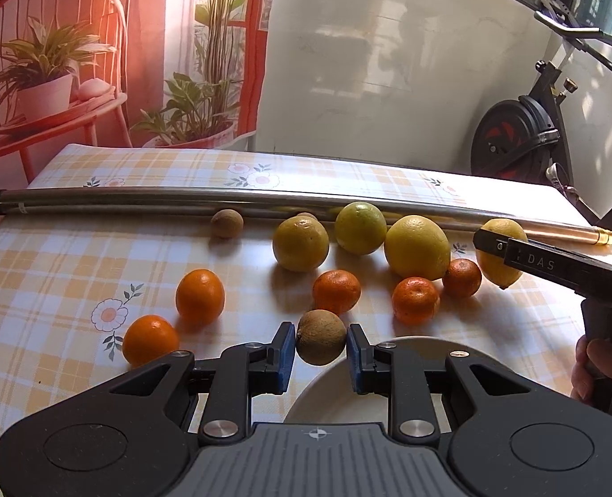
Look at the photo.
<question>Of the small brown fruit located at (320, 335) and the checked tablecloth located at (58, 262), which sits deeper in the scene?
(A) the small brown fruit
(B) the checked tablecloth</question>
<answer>B</answer>
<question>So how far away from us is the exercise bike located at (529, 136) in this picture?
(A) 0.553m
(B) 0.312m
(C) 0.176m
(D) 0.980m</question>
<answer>D</answer>
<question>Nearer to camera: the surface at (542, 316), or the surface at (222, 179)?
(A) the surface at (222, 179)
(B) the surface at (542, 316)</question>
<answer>B</answer>
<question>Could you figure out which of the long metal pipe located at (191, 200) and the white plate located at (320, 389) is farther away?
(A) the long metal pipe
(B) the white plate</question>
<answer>A</answer>
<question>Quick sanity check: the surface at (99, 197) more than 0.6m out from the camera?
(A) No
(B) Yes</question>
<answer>A</answer>
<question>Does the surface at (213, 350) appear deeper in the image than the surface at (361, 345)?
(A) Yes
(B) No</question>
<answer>A</answer>
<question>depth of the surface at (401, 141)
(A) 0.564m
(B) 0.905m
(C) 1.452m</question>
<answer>C</answer>
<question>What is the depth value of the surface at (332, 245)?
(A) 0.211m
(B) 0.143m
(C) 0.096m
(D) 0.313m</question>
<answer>D</answer>
